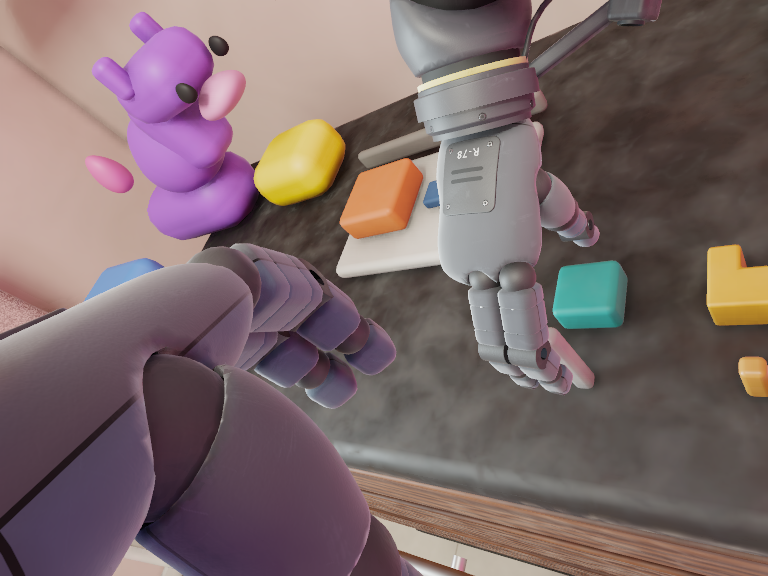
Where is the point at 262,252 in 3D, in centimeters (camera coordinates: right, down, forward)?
(-3.1, -0.9, 12.9)

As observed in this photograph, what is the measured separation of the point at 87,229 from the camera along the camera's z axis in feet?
5.607

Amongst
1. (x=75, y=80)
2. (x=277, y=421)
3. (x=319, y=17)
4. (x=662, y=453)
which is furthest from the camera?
(x=75, y=80)

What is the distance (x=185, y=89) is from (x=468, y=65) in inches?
21.54

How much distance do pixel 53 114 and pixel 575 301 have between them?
6.094 ft

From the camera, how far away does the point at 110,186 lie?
3.421 ft

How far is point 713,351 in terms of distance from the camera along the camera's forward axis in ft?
1.155

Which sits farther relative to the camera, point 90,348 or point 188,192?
point 188,192

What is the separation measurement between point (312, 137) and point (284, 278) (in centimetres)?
72.1

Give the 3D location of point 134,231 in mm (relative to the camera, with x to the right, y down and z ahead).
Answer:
(-899, -204, 1824)

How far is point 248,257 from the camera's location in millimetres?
122

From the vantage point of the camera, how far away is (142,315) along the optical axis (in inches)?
2.97

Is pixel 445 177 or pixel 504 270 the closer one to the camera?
pixel 504 270

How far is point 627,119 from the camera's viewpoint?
1.696 ft

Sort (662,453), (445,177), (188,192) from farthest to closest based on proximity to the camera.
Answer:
(188,192) → (662,453) → (445,177)

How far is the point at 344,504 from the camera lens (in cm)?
7.8

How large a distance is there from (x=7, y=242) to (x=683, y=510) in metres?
1.830

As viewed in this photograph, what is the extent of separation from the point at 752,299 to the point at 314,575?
356mm

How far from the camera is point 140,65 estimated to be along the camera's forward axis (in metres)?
0.681

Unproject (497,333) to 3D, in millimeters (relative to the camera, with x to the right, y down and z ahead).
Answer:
(61, 24, 271)

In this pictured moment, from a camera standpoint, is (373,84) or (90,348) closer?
(90,348)

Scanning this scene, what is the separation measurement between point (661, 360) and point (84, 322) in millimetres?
391

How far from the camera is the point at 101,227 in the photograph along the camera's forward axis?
1.742m
